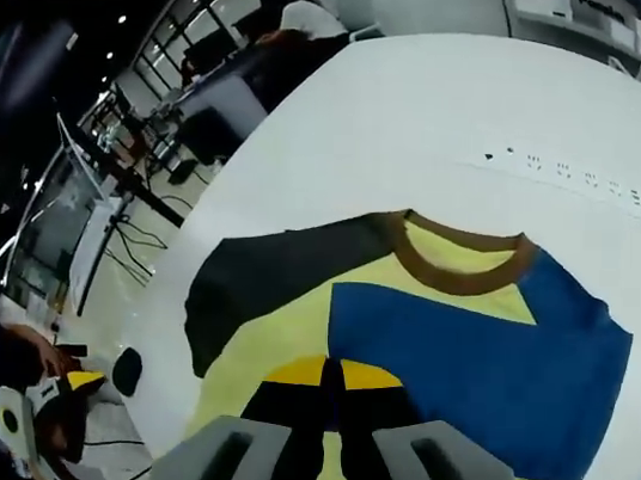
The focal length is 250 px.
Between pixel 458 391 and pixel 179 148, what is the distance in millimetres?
4097

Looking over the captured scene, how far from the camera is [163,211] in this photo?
625 millimetres

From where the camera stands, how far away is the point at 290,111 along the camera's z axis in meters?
0.52

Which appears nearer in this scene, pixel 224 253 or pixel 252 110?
pixel 224 253

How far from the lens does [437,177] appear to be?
0.847 feet

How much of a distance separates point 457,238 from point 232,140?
241.3 centimetres

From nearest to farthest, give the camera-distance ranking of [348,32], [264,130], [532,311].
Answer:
[532,311] < [264,130] < [348,32]

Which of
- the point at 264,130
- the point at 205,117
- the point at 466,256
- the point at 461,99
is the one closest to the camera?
the point at 466,256

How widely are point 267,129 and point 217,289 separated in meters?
0.37

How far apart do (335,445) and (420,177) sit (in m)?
0.29

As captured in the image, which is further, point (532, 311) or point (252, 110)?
point (252, 110)

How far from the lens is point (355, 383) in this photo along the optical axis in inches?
3.29

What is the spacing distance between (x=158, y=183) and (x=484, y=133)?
12.766 ft

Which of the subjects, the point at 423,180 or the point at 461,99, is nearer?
the point at 423,180

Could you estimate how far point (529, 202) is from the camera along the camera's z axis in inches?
7.56

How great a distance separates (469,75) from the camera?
0.34 meters

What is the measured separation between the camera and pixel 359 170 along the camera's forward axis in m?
0.32

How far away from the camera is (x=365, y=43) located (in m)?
0.65

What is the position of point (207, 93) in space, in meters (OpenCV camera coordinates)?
(-0.984, -1.264, 1.754)

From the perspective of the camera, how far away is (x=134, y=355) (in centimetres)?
31.0

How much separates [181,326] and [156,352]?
7.8 centimetres

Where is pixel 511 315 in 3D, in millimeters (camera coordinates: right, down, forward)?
(153, 61, 154)

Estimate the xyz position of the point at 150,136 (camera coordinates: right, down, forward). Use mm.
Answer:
(-2917, -1766, 3319)
